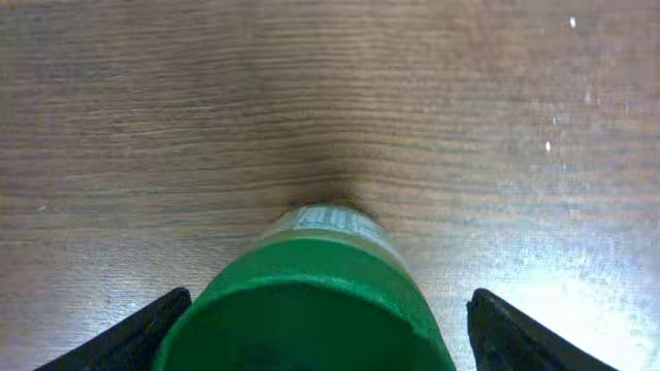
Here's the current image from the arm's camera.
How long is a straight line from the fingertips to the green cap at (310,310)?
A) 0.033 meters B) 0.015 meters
A
